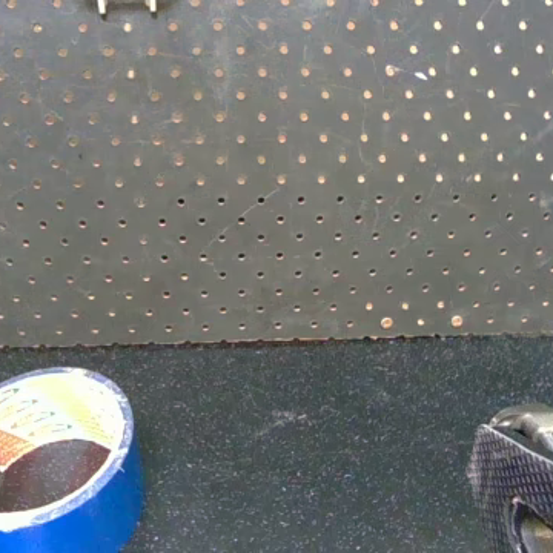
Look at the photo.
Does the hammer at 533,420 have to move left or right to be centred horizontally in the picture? Left
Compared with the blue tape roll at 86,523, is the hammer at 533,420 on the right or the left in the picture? Right
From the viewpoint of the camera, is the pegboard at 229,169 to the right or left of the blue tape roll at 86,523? Right
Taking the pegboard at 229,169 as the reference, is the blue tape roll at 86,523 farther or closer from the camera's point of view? Closer
